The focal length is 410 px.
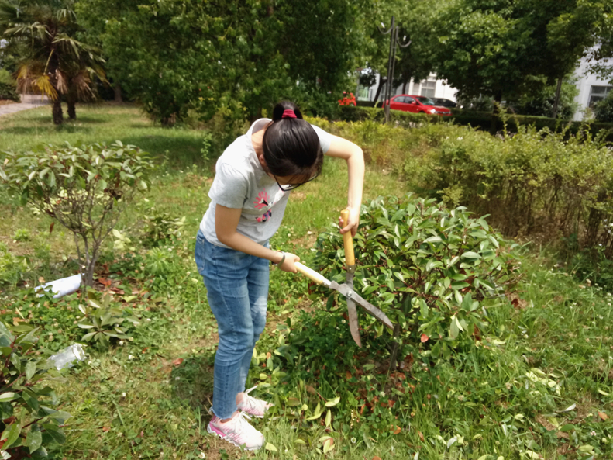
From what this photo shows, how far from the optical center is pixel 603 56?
12.6m

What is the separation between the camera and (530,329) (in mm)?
2791

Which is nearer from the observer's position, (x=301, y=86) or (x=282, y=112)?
(x=282, y=112)

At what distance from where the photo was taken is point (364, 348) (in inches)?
96.2

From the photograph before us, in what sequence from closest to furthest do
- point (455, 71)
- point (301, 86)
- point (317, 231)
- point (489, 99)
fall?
point (317, 231) → point (301, 86) → point (455, 71) → point (489, 99)

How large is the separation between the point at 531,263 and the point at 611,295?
680mm

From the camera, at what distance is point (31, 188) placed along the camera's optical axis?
2771mm

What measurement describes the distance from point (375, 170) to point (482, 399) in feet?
18.2

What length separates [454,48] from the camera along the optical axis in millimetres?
14838

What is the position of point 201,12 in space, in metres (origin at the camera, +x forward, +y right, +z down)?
(6.99, -1.79, -3.68)

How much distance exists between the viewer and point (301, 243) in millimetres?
4234

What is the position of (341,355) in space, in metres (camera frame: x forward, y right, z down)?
(2.49, 0.21, 0.76)

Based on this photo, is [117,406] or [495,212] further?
[495,212]

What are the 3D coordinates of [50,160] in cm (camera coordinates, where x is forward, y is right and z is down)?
(278, -173, -47)

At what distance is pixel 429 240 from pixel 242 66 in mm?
6130

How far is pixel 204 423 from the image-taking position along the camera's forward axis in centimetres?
216

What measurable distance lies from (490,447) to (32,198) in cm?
322

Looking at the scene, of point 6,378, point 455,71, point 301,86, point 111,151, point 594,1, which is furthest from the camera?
point 455,71

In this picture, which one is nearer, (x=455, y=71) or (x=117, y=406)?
(x=117, y=406)

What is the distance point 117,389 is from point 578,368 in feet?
8.80

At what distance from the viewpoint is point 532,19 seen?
1337cm

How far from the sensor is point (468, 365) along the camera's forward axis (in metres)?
2.44

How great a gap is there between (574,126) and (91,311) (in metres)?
15.8
